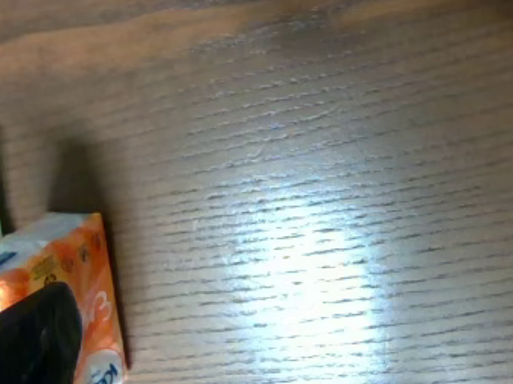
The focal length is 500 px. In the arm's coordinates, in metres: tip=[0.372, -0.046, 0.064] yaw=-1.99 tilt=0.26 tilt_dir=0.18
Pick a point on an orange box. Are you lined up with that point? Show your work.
Orange box: pixel (54, 252)
Going straight down, the gripper lands at: (349, 191)
Gap right in the image ≈ -0.092 m
Gap up in the image ≈ -0.016 m
Image right, in the arm's axes = (cos(yaw), sin(yaw)) = (cos(-1.99), sin(-1.99)) = (-0.407, -0.913)
Image up, in the arm's axes = (-sin(yaw), cos(yaw)) = (0.913, -0.407)
Move = gap right × image right + gap up × image up = -0.092 × (-0.407, -0.913) + (-0.016) × (0.913, -0.407) = (0.023, 0.091) m
Target = tip + move = (0.372, -0.046) + (0.023, 0.091) = (0.395, 0.045) m
Distance to move = √(0.023² + 0.091²) = 0.094 m
Lined up (within 0.02 m)? 0.094 ≥ 0.02, so no
